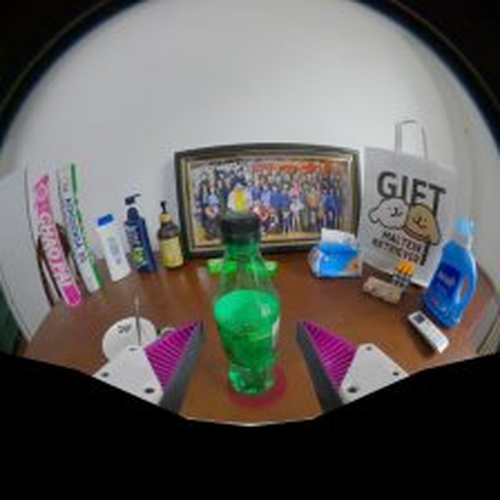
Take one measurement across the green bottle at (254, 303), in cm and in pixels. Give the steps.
Actual span ≈ 5.7 cm
Opposite edges: (213, 303), (280, 303)
Apparent span = 280 - 213 = 67 px
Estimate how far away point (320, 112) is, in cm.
54.6
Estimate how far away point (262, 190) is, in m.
0.588
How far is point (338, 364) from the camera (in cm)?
8.4
